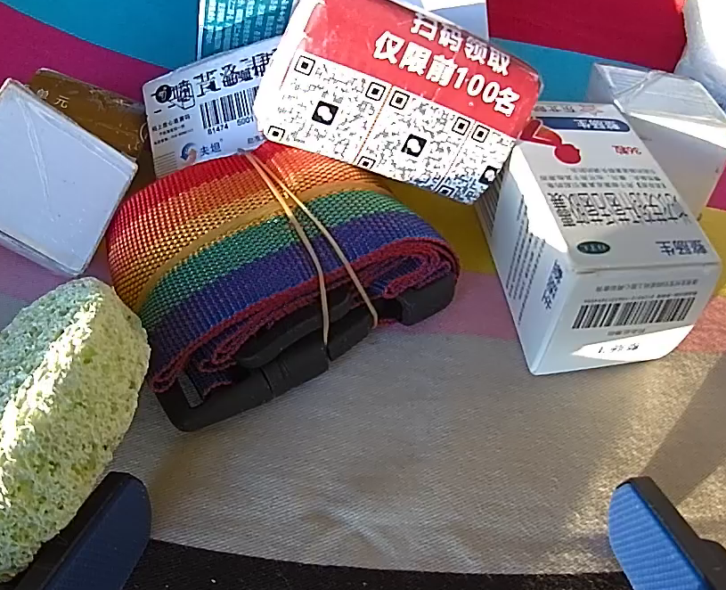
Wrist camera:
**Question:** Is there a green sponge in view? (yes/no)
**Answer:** Yes.

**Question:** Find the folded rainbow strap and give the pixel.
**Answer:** x=273, y=265

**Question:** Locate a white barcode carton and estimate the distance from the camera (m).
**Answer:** x=603, y=256, 0.103 metres

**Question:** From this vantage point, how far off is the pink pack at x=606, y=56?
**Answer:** Not in the image.

